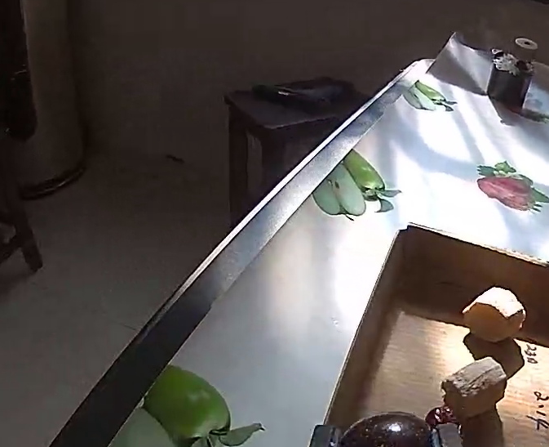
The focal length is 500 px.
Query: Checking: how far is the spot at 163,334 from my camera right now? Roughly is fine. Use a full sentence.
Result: From the lens, the spot at 163,334 is about 272 mm away.
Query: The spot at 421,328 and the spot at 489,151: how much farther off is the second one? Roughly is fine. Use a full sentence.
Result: From the camera, the spot at 489,151 is more distant than the spot at 421,328 by 209 mm.
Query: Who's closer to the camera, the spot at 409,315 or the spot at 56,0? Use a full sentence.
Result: Checking the spot at 409,315 against the spot at 56,0, the one with less depth is the spot at 409,315.
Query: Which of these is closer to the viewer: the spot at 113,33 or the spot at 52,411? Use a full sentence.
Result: Checking the spot at 113,33 against the spot at 52,411, the one with less depth is the spot at 52,411.
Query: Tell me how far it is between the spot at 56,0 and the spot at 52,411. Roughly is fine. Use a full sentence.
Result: The estimated distance from the spot at 52,411 to the spot at 56,0 is 1329 mm.
